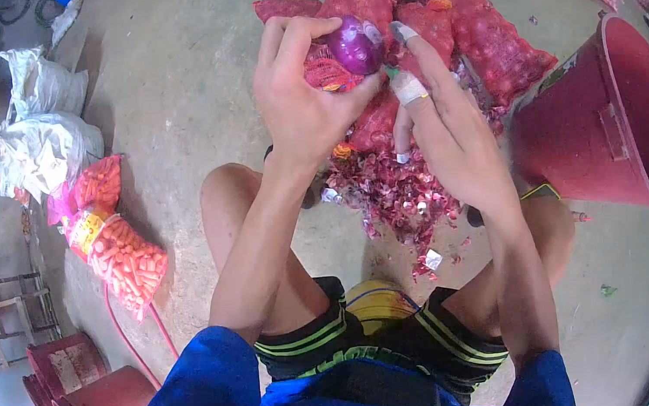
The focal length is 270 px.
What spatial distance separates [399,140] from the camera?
9.55 inches

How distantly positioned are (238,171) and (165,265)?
0.80 metres

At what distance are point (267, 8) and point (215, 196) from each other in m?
0.73

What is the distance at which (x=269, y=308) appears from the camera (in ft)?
1.02

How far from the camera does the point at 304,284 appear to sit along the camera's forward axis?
16.11 inches

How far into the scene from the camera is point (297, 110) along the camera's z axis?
210mm

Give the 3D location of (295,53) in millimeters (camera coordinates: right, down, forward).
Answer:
(-21, -108, 172)

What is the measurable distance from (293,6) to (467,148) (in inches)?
31.85

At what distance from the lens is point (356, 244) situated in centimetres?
81.7

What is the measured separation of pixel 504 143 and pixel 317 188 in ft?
2.13

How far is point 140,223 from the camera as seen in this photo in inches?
38.01

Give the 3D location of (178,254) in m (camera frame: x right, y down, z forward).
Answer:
(-0.573, 0.201, 0.929)

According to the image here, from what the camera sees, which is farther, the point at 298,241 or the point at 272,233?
the point at 298,241

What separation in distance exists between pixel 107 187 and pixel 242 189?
932 millimetres

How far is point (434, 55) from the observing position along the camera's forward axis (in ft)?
0.59

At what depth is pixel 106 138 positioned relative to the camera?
101.3 centimetres

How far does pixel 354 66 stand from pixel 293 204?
142mm

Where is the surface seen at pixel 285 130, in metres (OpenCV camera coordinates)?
(-0.034, -0.063, 0.227)

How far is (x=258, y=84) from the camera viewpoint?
0.21m
